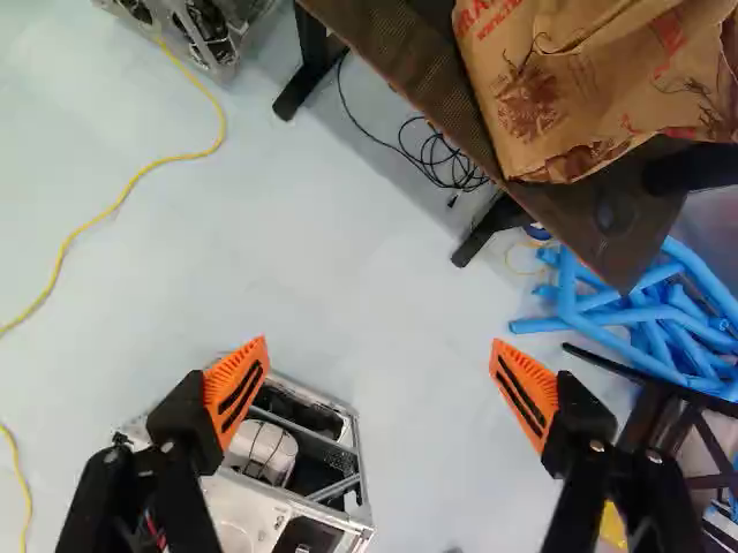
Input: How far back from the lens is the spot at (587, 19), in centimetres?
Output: The estimated depth of the spot at (587, 19) from the camera is 29.6 cm.
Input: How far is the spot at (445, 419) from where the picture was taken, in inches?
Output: The spot at (445, 419) lies at roughly 46.5 in from the camera.
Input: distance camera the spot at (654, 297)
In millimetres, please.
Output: The range from the camera to the spot at (654, 297) is 1157 mm.
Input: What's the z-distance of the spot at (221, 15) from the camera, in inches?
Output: From the viewpoint of this photo, the spot at (221, 15) is 30.9 in away.
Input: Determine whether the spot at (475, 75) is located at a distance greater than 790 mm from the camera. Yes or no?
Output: no
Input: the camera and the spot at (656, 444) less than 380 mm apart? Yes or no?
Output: no
